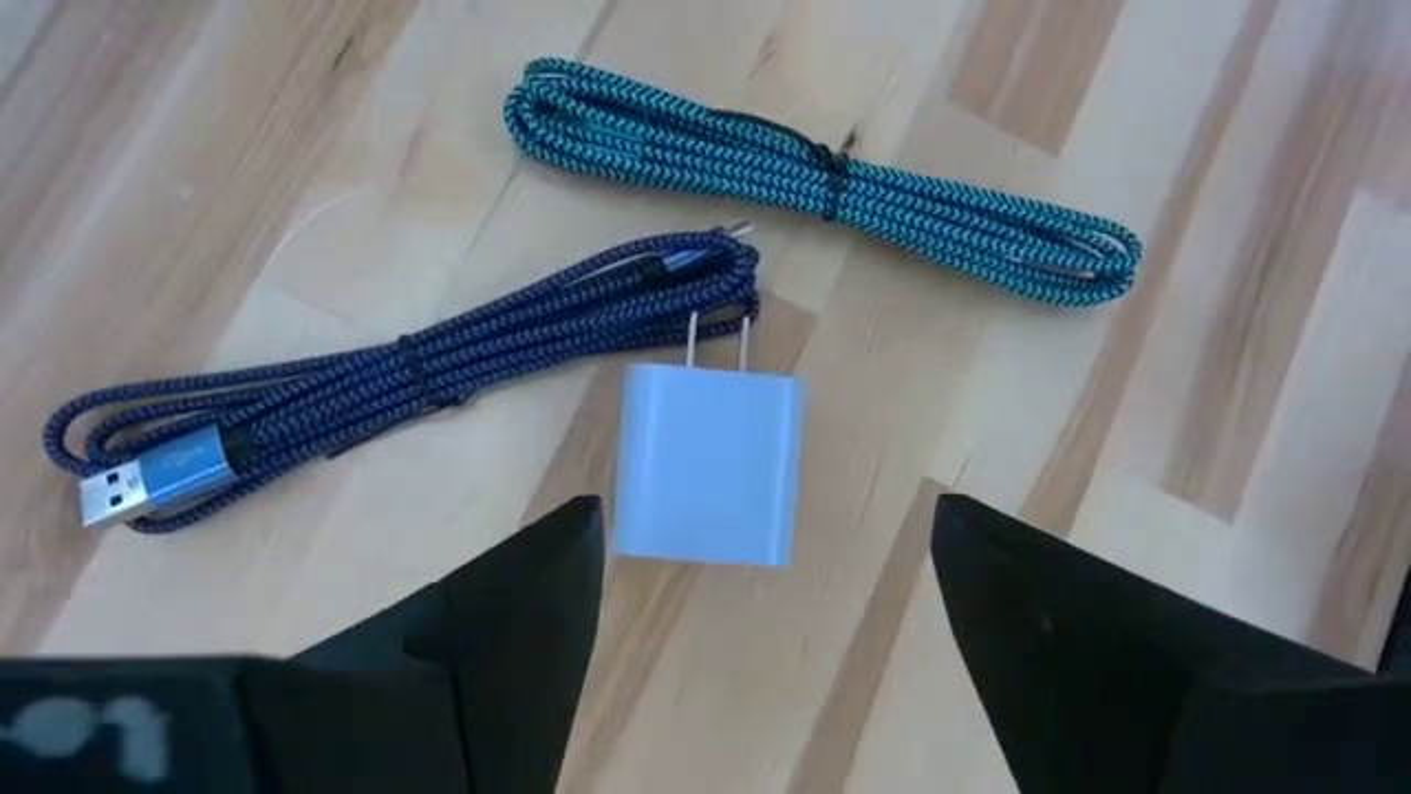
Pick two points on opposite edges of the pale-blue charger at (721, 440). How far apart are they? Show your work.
Real size ≈ 4.2 cm
Edges: (619, 432), (801, 447)
Size in the image = sqrt((801 - 619)^2 + (447 - 432)^2) = 183 px
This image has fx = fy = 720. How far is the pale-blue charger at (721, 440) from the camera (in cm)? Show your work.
Distance from the camera = focal length * real size / size in the image = 720 * 4.2 / 183 = 16.5 cm
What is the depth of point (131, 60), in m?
0.179
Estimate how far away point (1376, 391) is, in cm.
20.6
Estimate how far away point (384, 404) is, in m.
0.172
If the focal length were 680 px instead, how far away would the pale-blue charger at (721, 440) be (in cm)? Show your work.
Distance from the camera = focal length * real size / size in the image = 680 * 4.2 / 183 = 15.6 cm
